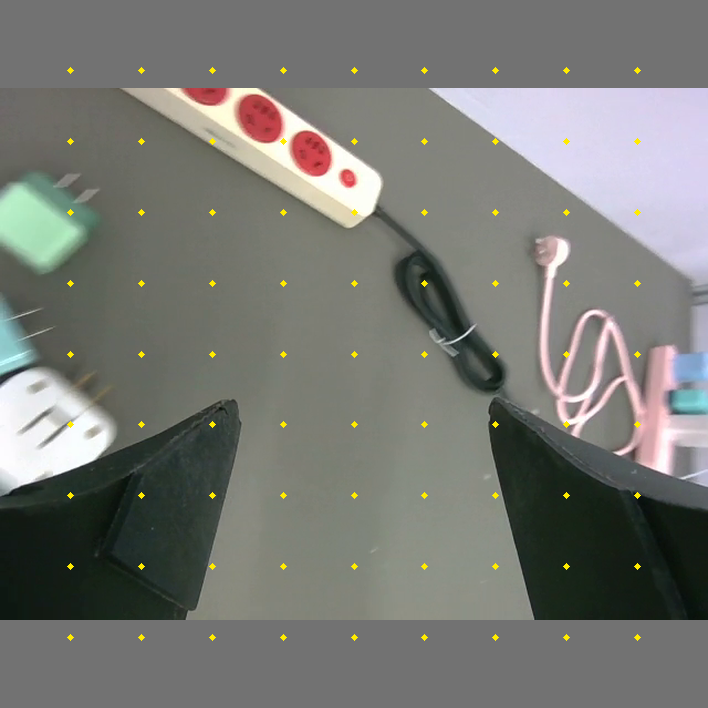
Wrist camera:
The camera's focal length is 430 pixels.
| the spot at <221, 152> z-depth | 337 millimeters. |
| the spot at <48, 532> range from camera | 62 millimeters. |
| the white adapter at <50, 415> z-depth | 251 millimeters. |
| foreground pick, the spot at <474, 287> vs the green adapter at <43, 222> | The green adapter at <43, 222>. |
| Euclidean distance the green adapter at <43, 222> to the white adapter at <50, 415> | 112 millimeters. |
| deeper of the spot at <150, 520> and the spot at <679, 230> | The spot at <679, 230>. |
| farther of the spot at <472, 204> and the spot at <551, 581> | The spot at <472, 204>. |
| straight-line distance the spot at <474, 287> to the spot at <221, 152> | 286 millimeters. |
